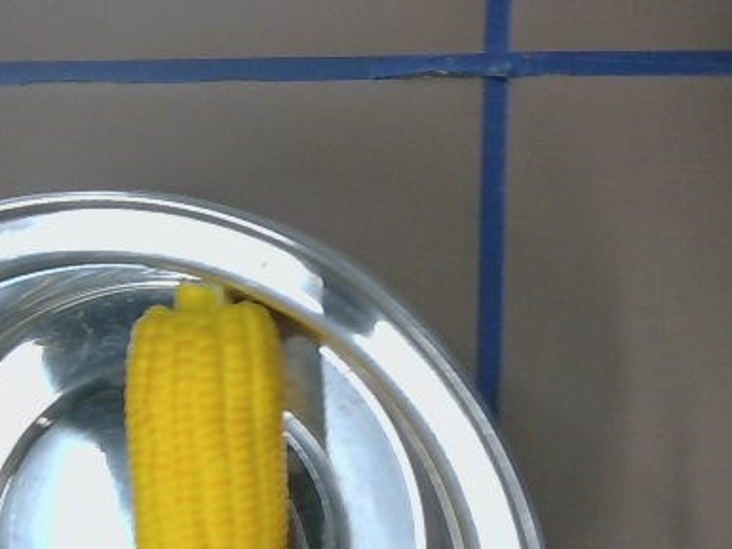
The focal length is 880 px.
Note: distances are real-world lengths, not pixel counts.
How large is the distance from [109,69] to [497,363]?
0.651 ft

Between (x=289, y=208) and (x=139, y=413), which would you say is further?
(x=289, y=208)

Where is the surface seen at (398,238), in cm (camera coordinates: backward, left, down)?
(-35.9, -1.3, -1.5)

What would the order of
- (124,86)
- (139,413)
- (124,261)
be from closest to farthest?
(124,261)
(139,413)
(124,86)

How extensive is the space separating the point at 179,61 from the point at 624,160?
7.22 inches

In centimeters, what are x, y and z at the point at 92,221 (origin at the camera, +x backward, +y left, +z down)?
(-23.0, 7.3, -1.4)

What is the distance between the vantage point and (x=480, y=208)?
1.179 feet

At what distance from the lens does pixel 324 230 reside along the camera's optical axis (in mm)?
359

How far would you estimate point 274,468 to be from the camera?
0.273 m

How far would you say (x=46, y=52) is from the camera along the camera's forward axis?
35.7 cm

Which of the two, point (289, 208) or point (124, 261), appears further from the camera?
point (289, 208)

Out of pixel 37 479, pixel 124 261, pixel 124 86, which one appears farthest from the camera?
pixel 124 86

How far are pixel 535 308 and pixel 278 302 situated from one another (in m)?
0.155

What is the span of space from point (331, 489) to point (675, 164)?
0.186m

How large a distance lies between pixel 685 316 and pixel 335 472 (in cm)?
15.2

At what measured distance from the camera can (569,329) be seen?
35.9 cm

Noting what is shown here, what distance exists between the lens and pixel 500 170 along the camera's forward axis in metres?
0.360

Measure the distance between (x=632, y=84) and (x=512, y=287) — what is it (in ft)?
0.307

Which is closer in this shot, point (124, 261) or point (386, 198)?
point (124, 261)

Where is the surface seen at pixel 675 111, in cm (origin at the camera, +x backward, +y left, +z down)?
(-36.1, -12.2, -6.5)

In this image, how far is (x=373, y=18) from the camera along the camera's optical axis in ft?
1.178

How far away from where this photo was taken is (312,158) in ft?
1.178

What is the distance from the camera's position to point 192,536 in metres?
0.263
